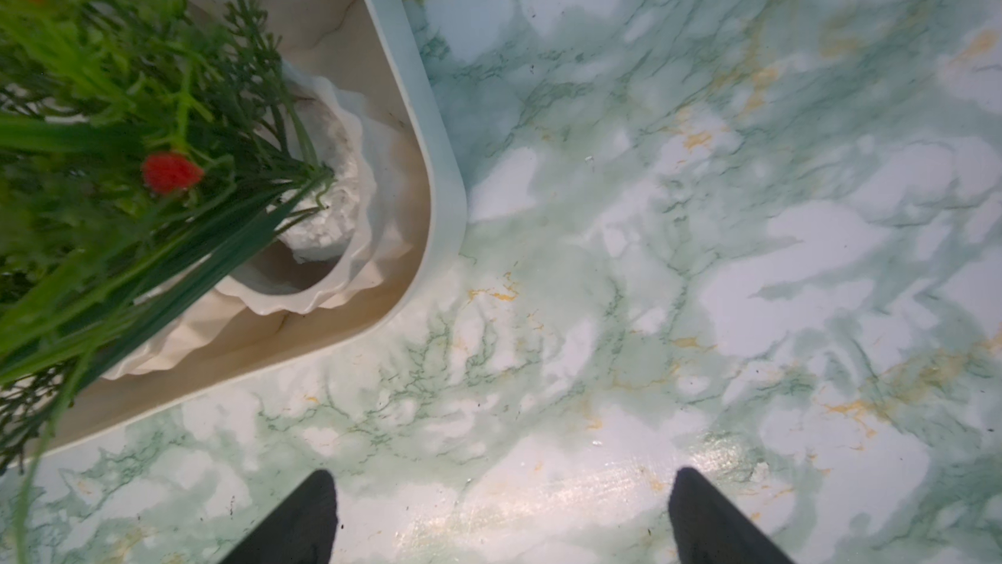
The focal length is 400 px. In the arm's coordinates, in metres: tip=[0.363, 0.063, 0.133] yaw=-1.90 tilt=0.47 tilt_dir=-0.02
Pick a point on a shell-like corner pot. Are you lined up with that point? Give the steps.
Shell-like corner pot: at (328, 213)
Spot straight below the gripper: (529, 363)
Error right in the picture ≈ -0.075 m
Error up in the picture ≈ 0.069 m
Picture right, in the arm's axes = (cos(yaw), sin(yaw)) = (cos(-1.90), sin(-1.90)) = (-0.323, -0.946)
Picture up, in the arm's axes = (-sin(yaw), cos(yaw)) = (0.946, -0.323)
Move = error right * picture right + error up * picture up = -0.075 * (-0.323, -0.946) + 0.069 * (0.946, -0.323) = (0.089, 0.049) m
Goal = tip + move = (0.363, 0.063) + (0.089, 0.049) = (0.452, 0.112) m
Distance to move = sqrt(0.089^2 + 0.049^2) = 0.102 m
Lined up (within 0.02 m)? 0.102 >= 0.02, so no
